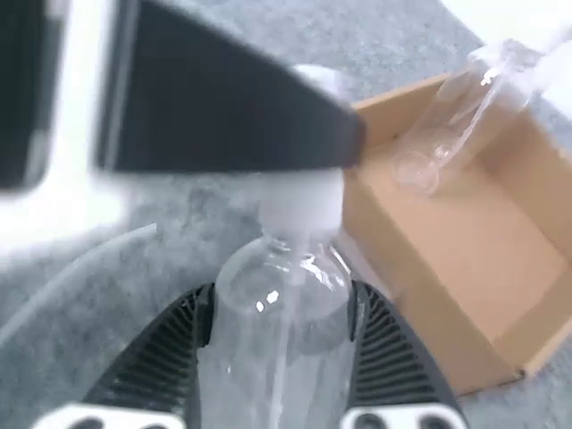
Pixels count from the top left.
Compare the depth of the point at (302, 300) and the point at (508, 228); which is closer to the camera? The point at (302, 300)
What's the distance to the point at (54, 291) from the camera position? 182mm
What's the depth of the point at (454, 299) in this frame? 185mm
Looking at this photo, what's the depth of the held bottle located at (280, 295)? 125mm
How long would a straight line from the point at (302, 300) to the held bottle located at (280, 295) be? 7mm
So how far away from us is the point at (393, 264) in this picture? 209mm
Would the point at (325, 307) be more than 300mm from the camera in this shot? No
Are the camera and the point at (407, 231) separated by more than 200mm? Yes
